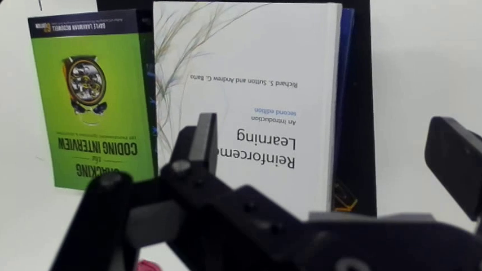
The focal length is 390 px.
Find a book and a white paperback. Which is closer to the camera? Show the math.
Book: pixel (94, 45), depth ≈ 51.7 cm
White paperback: pixel (247, 54), depth ≈ 37.2 cm
Compare the depths: 37.2 < 51.7
Closer to the camera: white paperback
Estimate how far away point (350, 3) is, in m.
0.452
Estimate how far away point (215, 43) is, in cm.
38.0
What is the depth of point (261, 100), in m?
0.376
